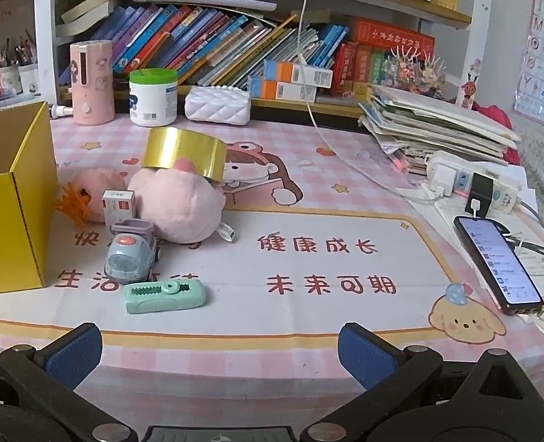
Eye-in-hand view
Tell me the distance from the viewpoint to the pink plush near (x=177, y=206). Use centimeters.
About 33.3cm from the camera.
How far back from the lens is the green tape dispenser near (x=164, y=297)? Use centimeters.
Somewhere near 28.8cm.
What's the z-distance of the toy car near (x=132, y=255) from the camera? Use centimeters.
It's roughly 29.5cm from the lens.
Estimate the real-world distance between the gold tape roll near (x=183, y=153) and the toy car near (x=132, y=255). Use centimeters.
Just about 11.7cm.
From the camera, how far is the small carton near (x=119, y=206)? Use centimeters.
33.6cm from the camera.
